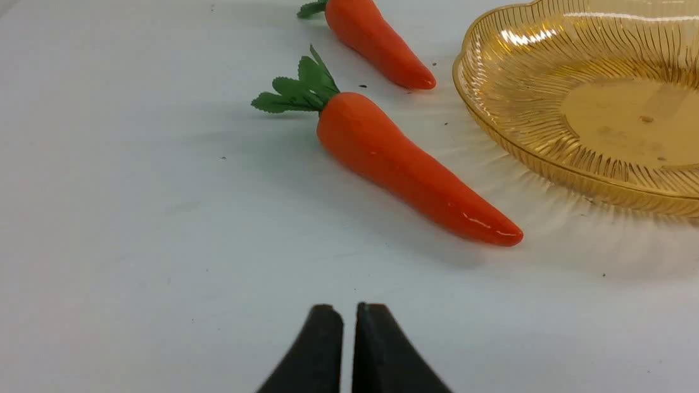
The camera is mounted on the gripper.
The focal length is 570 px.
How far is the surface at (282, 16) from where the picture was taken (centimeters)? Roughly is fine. 54 cm, roughly.
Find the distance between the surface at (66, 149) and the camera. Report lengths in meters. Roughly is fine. Looks like 0.39 m.
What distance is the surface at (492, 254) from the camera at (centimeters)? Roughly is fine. The depth is 30 cm.
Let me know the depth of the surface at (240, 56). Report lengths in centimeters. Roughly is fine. It's 48 cm away.
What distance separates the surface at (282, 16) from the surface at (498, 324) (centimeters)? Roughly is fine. Approximately 38 cm.
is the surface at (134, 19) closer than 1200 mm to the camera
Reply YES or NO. YES
